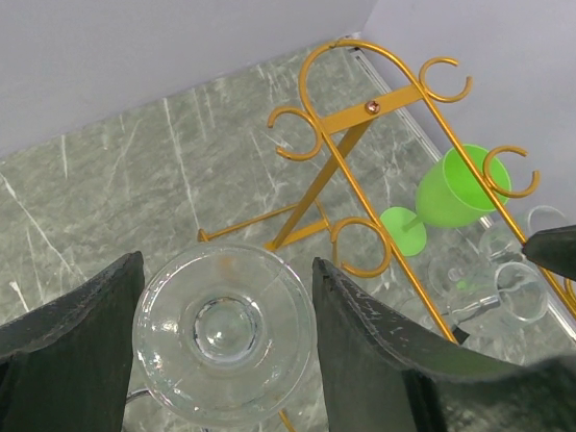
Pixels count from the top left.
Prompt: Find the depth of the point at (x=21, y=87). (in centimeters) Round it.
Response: 47 cm.

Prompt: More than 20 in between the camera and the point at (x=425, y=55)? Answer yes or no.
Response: Yes.

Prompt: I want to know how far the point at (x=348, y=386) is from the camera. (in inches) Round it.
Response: 4 in.

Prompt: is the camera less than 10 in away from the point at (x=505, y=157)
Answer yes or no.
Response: No.

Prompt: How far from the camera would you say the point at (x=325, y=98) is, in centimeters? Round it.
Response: 71 cm.

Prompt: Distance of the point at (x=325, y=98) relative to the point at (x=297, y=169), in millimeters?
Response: 142 mm.

